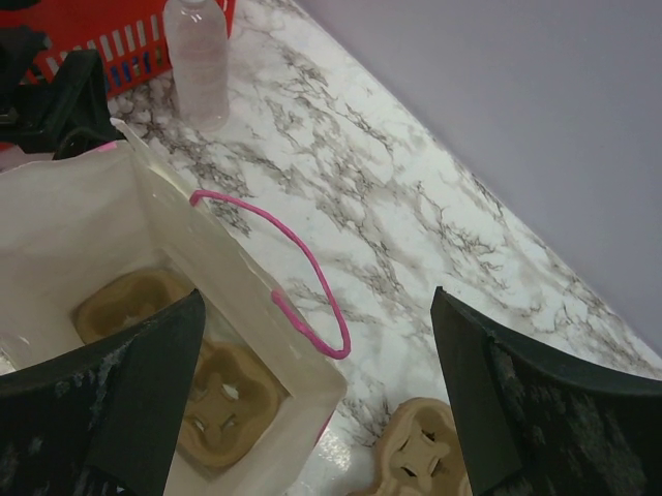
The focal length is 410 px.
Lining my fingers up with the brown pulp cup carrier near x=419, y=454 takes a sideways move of 10.2 centimeters to the right.
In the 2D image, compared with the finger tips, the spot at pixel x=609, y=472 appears lower.
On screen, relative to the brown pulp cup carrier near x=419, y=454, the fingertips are higher.
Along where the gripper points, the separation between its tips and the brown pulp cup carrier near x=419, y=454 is 3.4 centimeters.
